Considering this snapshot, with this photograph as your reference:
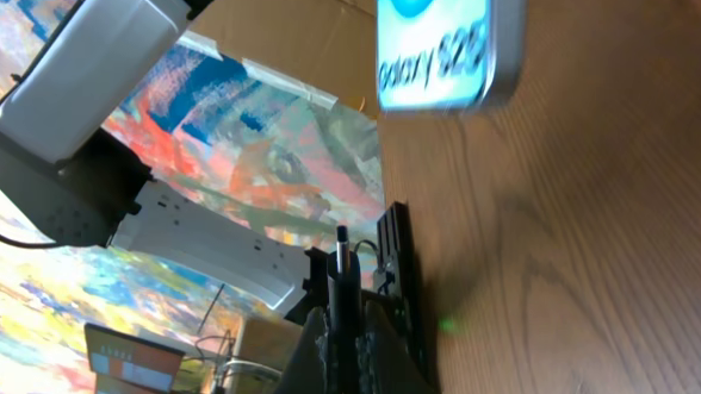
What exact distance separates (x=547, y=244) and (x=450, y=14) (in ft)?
1.057

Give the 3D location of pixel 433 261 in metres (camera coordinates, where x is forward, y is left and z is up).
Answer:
(0.515, -0.109, -0.085)

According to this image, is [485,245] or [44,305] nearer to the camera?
[485,245]

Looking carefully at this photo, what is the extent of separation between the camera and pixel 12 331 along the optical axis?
1794 millimetres

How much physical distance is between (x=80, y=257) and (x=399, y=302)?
1.408 m

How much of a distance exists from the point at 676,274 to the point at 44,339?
2445mm

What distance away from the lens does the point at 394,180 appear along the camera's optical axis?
0.718 metres

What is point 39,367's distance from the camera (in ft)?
6.794

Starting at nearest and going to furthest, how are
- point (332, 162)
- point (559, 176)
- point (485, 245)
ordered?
point (559, 176) → point (485, 245) → point (332, 162)

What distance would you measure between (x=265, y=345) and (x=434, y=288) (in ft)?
4.184

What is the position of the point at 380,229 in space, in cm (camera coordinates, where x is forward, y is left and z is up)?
(64.9, -5.0, -5.4)

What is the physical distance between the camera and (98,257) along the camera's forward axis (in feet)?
4.597

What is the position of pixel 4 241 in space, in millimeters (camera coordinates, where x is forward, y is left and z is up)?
(334, 313, -40)

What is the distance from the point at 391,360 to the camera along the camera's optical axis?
2.66 inches

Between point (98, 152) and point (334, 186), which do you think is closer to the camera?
point (98, 152)

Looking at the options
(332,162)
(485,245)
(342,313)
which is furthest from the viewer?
(332,162)

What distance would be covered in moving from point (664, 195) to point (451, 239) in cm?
24.4

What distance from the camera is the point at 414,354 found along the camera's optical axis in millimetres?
450

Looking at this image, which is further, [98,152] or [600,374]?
[98,152]

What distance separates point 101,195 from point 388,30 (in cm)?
30.3

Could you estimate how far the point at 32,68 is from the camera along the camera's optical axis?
10.17 inches

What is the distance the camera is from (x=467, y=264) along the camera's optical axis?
0.450 meters

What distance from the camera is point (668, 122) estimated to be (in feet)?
0.966
